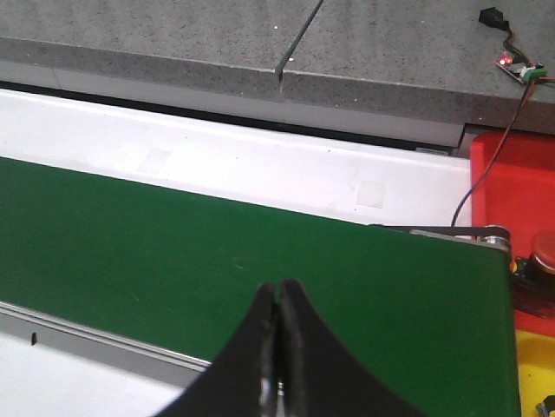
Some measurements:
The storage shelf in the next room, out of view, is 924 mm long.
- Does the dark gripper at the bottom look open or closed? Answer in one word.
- Closed
- Depth estimate for the yellow tray at <532, 370>, please. Reply in plain English.
- The yellow tray at <532, 370> appears at a camera distance of 34.4 centimeters.
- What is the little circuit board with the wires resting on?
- The speckled grey slab
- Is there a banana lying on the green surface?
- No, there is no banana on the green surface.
- The green belt at <217, 261> is how far from the spot at pixel <249, 69>? Reply in plain English.
- In the real scene, the spot at pixel <249, 69> and the green belt at <217, 261> are separated by 26.4 centimeters, point to point.
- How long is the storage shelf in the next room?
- 924 mm
